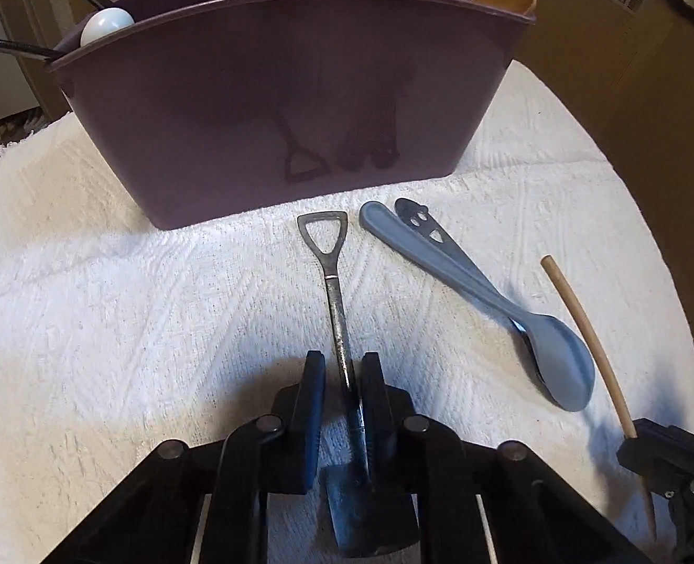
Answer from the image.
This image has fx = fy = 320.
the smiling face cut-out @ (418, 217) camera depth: 15.7 cm
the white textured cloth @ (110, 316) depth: 12.3 cm
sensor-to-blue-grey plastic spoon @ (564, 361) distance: 11.7 cm
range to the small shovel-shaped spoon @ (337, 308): 13.6 cm
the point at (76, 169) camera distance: 15.5 cm
